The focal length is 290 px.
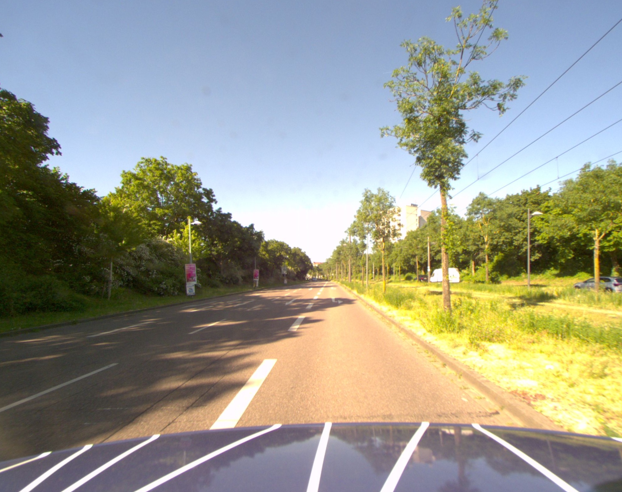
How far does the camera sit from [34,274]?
17596 mm

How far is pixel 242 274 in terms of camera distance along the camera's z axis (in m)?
48.6

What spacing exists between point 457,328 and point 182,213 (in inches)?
1259

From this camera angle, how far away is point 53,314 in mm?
13477

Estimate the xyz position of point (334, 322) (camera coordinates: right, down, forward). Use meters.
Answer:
(0.89, 2.82, 10.25)

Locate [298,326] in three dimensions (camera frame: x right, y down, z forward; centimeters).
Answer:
(-41, 278, 970)

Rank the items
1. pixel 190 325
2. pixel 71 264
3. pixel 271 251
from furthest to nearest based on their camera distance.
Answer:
1. pixel 271 251
2. pixel 71 264
3. pixel 190 325

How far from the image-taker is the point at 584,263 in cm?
3170

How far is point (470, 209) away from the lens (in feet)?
91.0

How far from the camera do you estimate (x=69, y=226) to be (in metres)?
18.3

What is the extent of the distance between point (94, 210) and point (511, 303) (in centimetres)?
2561

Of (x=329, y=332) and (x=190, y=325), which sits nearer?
(x=329, y=332)

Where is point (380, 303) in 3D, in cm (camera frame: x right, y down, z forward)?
(322, 263, 1271)

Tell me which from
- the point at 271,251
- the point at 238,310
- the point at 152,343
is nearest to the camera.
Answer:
the point at 152,343

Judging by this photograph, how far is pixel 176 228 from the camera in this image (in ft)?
106

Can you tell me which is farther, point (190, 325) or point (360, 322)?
point (190, 325)

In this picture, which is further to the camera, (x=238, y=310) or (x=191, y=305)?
(x=191, y=305)

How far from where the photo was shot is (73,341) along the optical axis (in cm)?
881

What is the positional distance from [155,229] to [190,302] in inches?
543

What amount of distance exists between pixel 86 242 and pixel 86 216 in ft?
5.74

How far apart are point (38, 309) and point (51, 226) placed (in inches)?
374

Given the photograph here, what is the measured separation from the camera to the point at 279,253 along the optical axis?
6043 centimetres

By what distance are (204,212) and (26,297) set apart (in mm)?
22664
